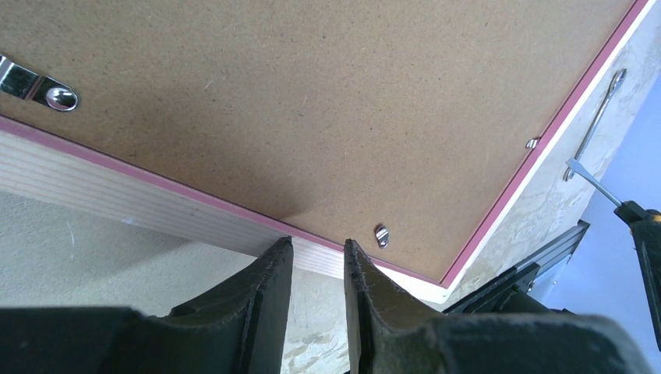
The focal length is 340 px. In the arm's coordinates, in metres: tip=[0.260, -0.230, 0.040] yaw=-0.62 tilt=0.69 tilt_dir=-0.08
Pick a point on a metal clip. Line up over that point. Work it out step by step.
Metal clip: pixel (35, 87)
Where the gripper would land: (297, 225)
Gap right in the image ≈ -0.075 m
Gap up in the image ≈ 0.074 m
Image right, in the arm's axes = (cos(yaw), sin(yaw)) = (cos(-0.62), sin(-0.62)) = (0.814, -0.581)
Image up, in the arm's axes = (-sin(yaw), cos(yaw)) = (0.581, 0.814)
Move = gap right × image right + gap up × image up = -0.075 × (0.814, -0.581) + 0.074 × (0.581, 0.814) = (-0.018, 0.104) m
New position = tip + move = (0.260, -0.230) + (-0.018, 0.104) = (0.242, -0.126) m
Length of the move = √((-0.018)² + 0.104²) = 0.106 m
Lined up to begin with (within 0.02 m)? 0.106 ≥ 0.02, so no
